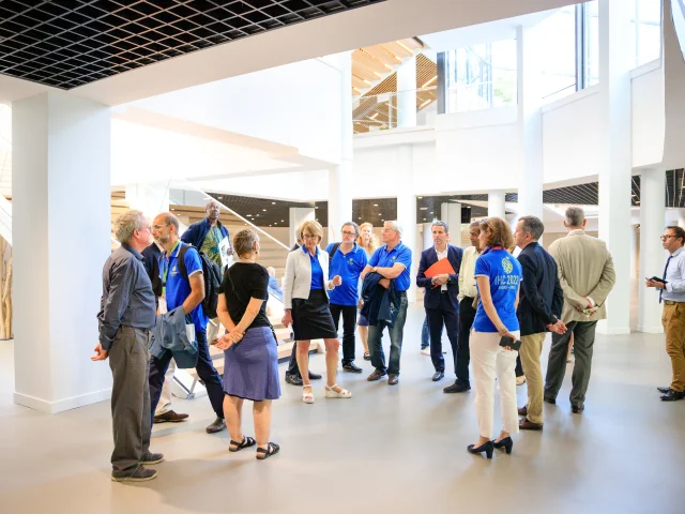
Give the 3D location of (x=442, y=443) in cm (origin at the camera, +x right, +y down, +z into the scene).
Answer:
(69, 130, 362)

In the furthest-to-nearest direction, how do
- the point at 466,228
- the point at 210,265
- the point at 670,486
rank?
the point at 466,228, the point at 210,265, the point at 670,486

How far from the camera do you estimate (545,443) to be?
3613mm

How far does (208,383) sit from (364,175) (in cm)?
1160

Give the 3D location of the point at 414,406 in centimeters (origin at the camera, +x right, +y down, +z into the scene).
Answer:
(63, 130, 453)

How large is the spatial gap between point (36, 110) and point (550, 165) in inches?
374

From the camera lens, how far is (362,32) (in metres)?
3.26

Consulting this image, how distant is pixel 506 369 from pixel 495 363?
10cm

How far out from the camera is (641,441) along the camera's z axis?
12.0 ft

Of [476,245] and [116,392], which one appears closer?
[116,392]

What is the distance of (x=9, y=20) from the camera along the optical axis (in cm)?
309

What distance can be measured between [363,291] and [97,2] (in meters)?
3.47

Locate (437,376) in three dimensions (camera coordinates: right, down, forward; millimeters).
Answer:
(990, 1248, 5449)

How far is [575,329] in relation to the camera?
4.38 meters

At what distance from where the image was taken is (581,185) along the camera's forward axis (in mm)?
12266

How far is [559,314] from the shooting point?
407 centimetres

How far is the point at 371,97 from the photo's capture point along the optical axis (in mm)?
14156

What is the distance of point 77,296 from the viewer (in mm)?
4531

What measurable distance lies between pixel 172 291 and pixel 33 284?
5.44ft

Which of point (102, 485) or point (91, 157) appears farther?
point (91, 157)

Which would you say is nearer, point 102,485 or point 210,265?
point 102,485

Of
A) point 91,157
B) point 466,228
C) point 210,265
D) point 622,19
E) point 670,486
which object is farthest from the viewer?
point 466,228

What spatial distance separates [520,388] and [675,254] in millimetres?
1917
